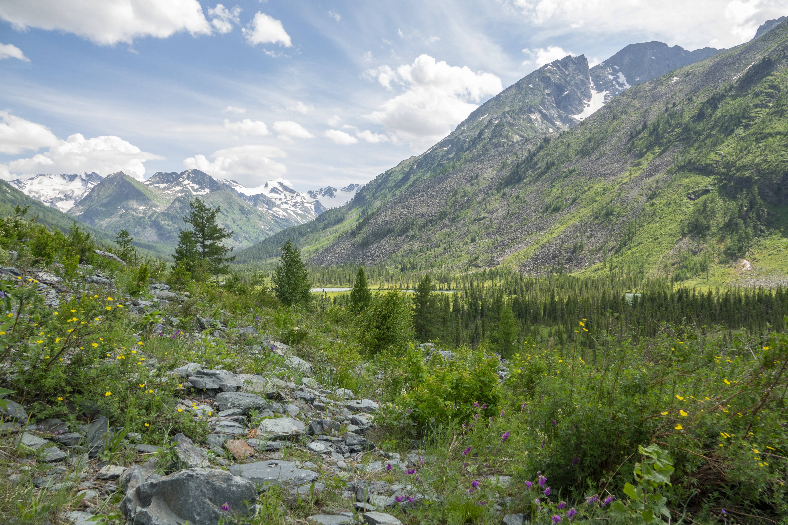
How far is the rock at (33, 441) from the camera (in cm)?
346.7
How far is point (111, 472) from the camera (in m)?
3.398
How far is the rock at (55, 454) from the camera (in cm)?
338.7
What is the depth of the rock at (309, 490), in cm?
383.8
